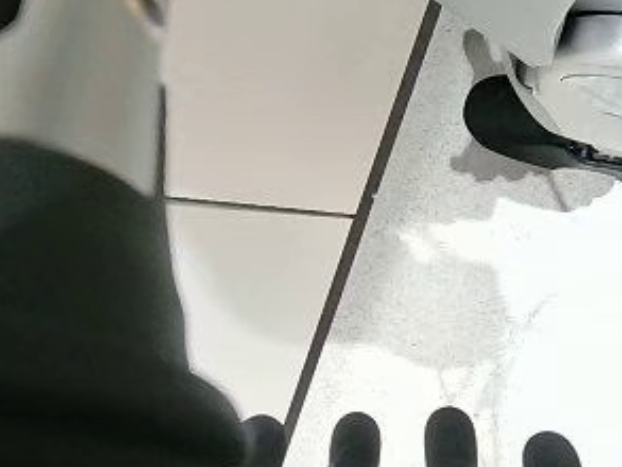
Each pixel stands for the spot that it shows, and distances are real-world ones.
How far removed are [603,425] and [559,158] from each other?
24.1 centimetres

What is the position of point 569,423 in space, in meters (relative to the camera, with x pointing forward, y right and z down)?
(0.571, 0.237, 0.173)

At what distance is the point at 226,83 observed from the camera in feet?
1.114

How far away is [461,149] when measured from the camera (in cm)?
61.3

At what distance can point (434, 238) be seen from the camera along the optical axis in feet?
2.044

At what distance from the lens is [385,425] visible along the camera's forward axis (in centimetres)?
64.1

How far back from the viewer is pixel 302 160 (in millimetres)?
443

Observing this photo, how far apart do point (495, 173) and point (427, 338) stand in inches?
6.63

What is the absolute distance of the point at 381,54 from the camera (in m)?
0.490

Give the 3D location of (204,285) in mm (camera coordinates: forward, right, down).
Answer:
(394, -60, 31)

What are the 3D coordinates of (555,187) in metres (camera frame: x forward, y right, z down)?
(0.579, 0.219, -0.041)

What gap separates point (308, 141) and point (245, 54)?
0.104 meters

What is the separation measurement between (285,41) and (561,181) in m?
0.317

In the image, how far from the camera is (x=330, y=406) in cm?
66.5

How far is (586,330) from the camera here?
0.565 meters

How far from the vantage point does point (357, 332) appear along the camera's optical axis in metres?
0.653
